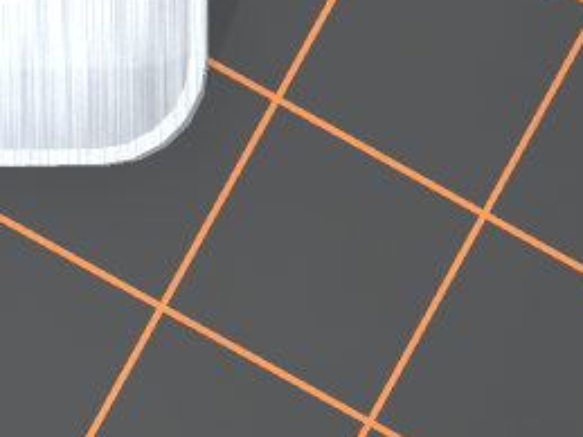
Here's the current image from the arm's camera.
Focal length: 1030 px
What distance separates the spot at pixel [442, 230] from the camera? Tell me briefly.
The estimated depth of the spot at pixel [442, 230] from the camera is 20.0cm.
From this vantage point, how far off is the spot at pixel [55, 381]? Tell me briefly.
In camera coordinates, the spot at pixel [55, 381] has a depth of 19.7cm.
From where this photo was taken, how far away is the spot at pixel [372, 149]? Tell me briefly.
The spot at pixel [372, 149] lies at roughly 19.8cm from the camera.
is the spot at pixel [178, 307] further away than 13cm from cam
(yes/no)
yes
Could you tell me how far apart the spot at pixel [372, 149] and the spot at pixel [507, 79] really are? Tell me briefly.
The straight-line distance between the spot at pixel [372, 149] and the spot at pixel [507, 79] is 2.9cm.
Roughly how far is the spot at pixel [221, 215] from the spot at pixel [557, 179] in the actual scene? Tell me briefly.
The Euclidean distance from the spot at pixel [221, 215] to the spot at pixel [557, 179] measures 6.5cm.
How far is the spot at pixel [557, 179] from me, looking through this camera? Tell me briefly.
The depth of the spot at pixel [557, 179] is 20.0cm.
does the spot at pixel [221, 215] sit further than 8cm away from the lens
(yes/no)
yes
